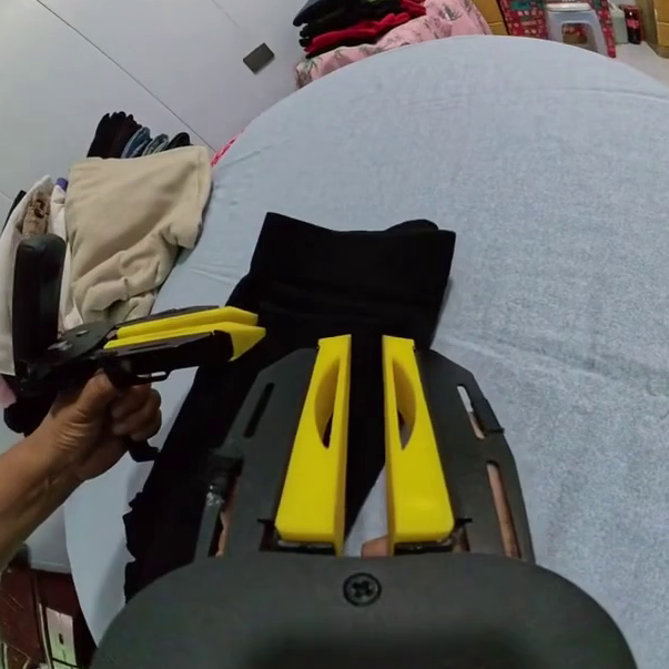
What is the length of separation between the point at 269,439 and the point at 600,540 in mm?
161

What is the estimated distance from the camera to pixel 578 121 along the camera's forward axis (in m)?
0.191

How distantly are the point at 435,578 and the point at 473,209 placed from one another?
246 mm

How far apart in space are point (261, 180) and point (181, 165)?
0.842ft

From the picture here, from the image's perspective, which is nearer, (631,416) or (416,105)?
(631,416)

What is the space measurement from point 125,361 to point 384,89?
1.689 ft

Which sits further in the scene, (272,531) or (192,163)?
(192,163)

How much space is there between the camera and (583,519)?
0.338 ft

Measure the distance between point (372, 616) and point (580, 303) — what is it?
18.8 centimetres

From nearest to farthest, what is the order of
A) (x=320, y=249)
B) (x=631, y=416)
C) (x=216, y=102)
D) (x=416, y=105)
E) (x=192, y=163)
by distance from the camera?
1. (x=631, y=416)
2. (x=320, y=249)
3. (x=416, y=105)
4. (x=192, y=163)
5. (x=216, y=102)

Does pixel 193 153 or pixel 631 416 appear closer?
pixel 631 416

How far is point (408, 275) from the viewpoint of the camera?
0.697ft

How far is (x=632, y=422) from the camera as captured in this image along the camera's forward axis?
0.107 metres

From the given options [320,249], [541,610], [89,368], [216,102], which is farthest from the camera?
[216,102]

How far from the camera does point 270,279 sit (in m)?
0.283

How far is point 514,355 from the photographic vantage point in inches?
6.33

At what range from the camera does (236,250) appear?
425 millimetres

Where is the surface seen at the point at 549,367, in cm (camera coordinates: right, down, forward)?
(11.8, 1.7, 14.5)

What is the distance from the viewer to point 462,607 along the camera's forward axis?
0.037 meters

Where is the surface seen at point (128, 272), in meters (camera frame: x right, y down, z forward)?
(-0.383, -0.120, 0.508)

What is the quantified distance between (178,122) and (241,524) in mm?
1299

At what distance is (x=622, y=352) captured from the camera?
122mm

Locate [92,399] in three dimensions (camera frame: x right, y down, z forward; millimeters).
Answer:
(-171, 42, 179)
